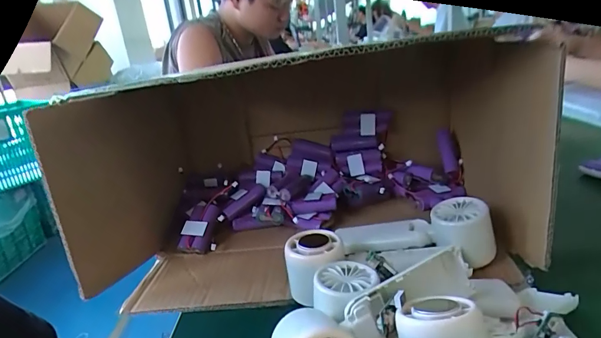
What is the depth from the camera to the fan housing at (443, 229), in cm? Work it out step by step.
Edges: (345, 252), (492, 224)
True size across the view ≈ 15.9 cm
Apparent size = √((492 − 345)² + (252 − 224)²) = 150 px
Focal length ≈ 390 px
Distance from the camera = focal length × true size / apparent size = 390 × 15.9 / 150 = 41.3 cm
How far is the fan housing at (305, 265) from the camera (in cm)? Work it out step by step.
Edges: (312, 229), (312, 306)
True size across the view ≈ 7.3 cm
Apparent size = 306 − 229 = 77 px
Distance from the camera = focal length × true size / apparent size = 390 × 7.3 / 77 = 37.0 cm
